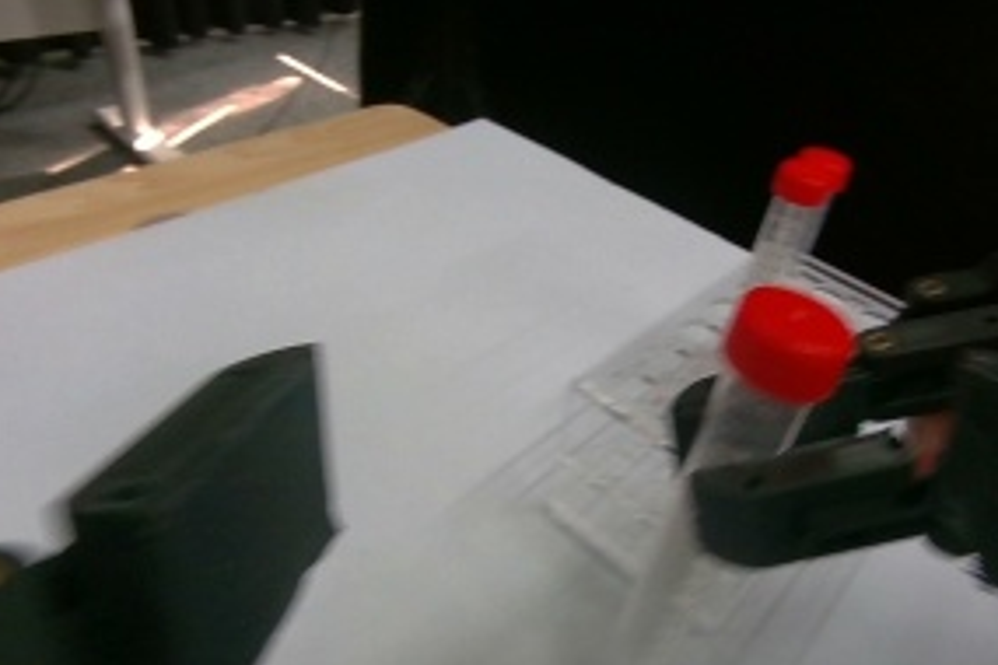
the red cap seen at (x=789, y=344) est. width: 2 centimetres
